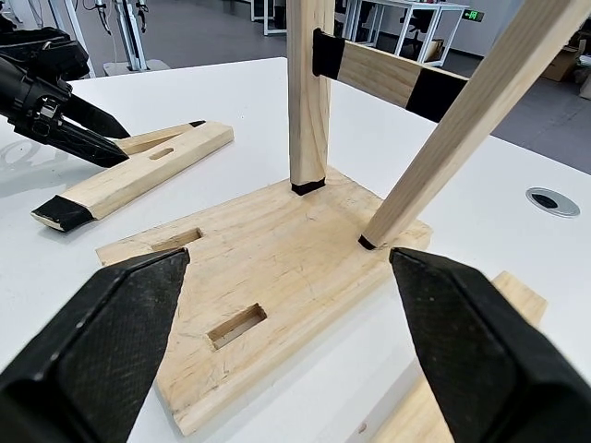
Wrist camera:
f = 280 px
<question>Range to the seat board @ (278,268)?</question>
<answer>~20.0 centimeters.</answer>
<question>Range to the point at (583,214)?</question>
<answer>~32.2 centimeters.</answer>
<question>Tell which is farther away: the point at (514,183) or the point at (569,367).</question>
<answer>The point at (514,183).</answer>
<question>Of the point at (119,221) and the point at (167,312), which sits deeper in the scene?</question>
<answer>The point at (119,221).</answer>
<question>Estimate the distance that separates the seat board @ (278,268) and the point at (583,214).</question>
<answer>~37.1 centimeters.</answer>
